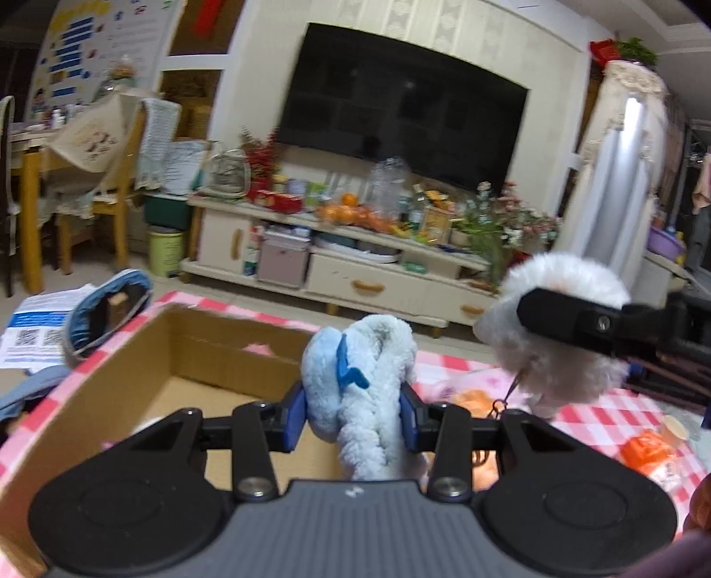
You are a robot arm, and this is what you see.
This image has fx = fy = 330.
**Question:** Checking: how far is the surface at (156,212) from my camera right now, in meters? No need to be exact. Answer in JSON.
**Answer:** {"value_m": 1.24}

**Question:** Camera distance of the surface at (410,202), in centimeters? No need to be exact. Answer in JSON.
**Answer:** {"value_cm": 143}

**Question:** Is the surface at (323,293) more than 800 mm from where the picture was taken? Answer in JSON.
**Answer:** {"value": true}

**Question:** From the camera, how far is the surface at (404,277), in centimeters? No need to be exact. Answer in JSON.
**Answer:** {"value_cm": 133}

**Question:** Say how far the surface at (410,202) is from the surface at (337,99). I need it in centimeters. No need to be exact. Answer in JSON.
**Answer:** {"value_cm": 58}

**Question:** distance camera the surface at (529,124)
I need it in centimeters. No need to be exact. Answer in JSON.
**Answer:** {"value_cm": 128}

